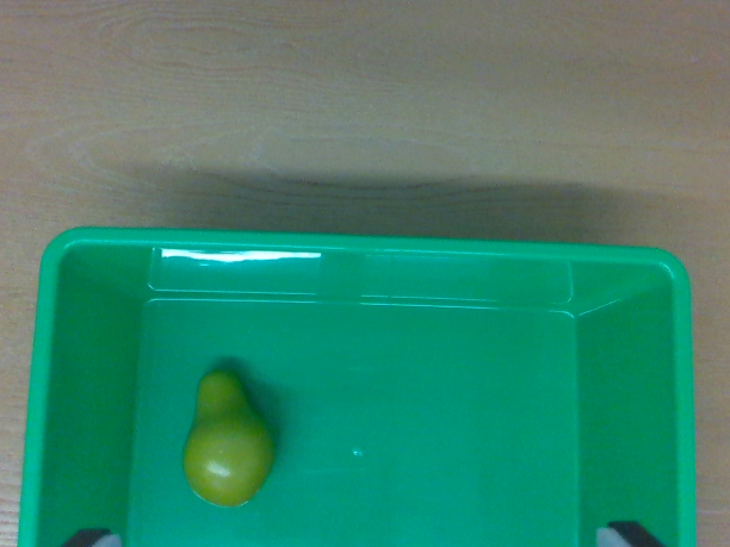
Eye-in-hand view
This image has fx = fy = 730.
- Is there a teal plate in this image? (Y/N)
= N
- Do you have the green bin in sight? (Y/N)
= Y
- Tell me the distance from the camera to the spot at (48, 478). I need it in centimeters. Round it. Digits only.
= 44
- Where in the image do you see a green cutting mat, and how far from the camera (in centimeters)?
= Can't see any green cutting mat
